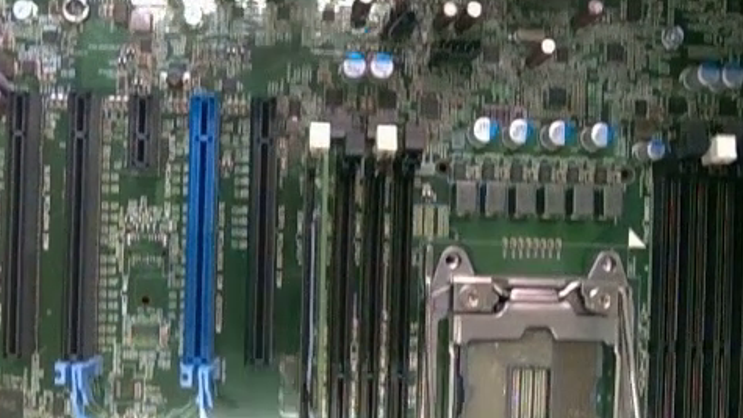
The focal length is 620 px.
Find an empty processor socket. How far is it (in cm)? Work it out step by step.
Position in the image: (524, 396)
Edge pixels: (419, 390), (629, 395)
Span in pixels = √((629 - 419)² + (395 - 390)²) = 210 px
Physical span ≈ 7.7 cm
Depth = focal length × physical span / span in pixels = 620 × 7.7 / 210 = 22.7 cm
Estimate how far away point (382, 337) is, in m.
0.218
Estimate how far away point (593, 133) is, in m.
0.214
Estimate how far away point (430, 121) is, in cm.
22.1
